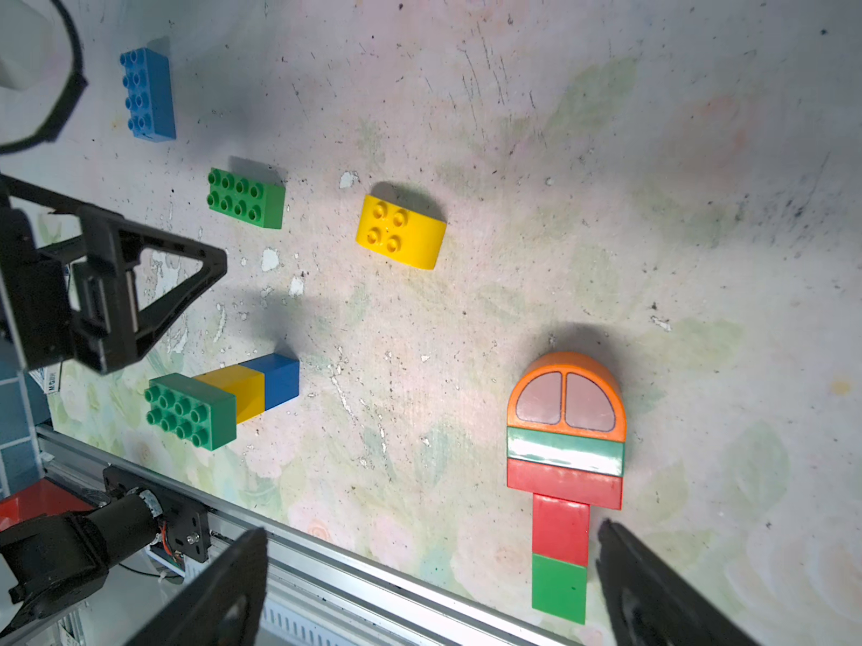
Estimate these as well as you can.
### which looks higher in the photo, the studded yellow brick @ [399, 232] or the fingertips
The studded yellow brick @ [399, 232]

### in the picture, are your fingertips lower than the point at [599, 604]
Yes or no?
No

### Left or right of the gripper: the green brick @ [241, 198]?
Left

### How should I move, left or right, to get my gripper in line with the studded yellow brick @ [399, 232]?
Left

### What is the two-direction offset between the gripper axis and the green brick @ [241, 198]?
14.9 centimeters left, then 4.8 centimeters up

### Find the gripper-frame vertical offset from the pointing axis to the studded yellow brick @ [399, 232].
3.7 centimeters up

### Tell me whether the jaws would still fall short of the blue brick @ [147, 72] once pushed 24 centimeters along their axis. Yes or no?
Yes

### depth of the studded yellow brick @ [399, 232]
~24.0 centimeters

